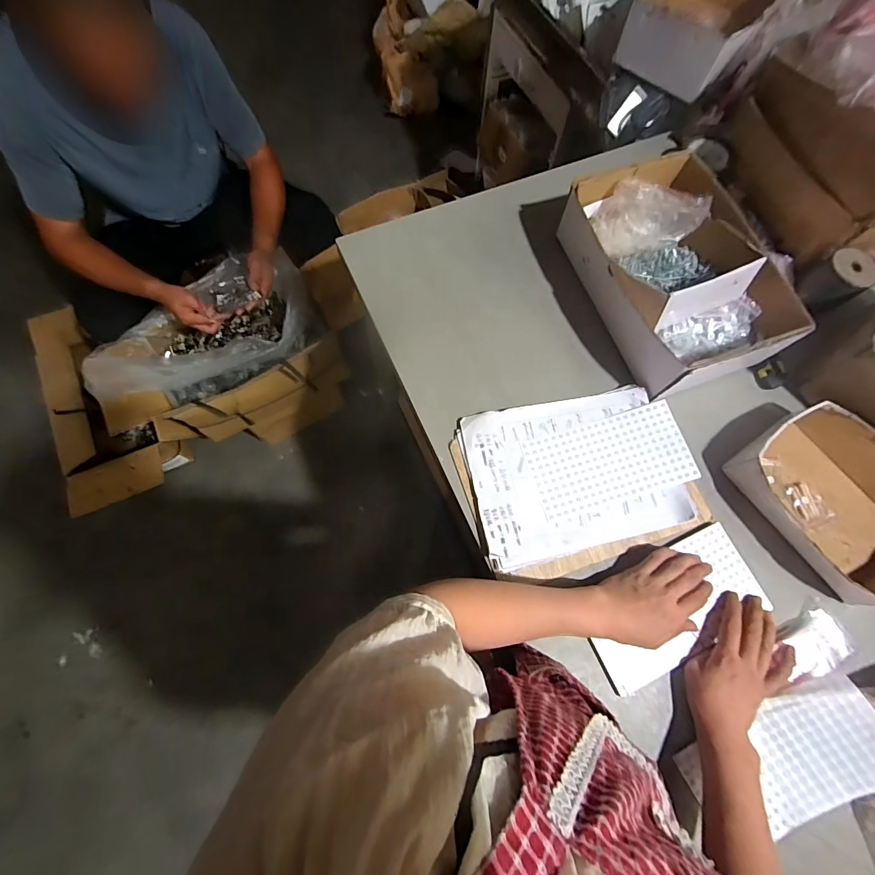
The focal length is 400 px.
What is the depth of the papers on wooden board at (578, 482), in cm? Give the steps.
Endpoints: (471, 511), (684, 439)
Physical span ≈ 32.6 cm
Span in the image = √((684 - 471)² + (511 - 439)²) = 225 px
Distance from the camera = focal length × physical span / span in the image = 400 × 32.6 / 225 = 58.0 cm
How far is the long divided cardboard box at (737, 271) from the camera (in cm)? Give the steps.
Endpoints: (619, 168), (731, 373)
Physical span ≈ 37.4 cm
Span in the image = √((731 - 619)² + (373 - 168)²) = 234 px
Distance from the camera = focal length × physical span / span in the image = 400 × 37.4 / 234 = 63.9 cm
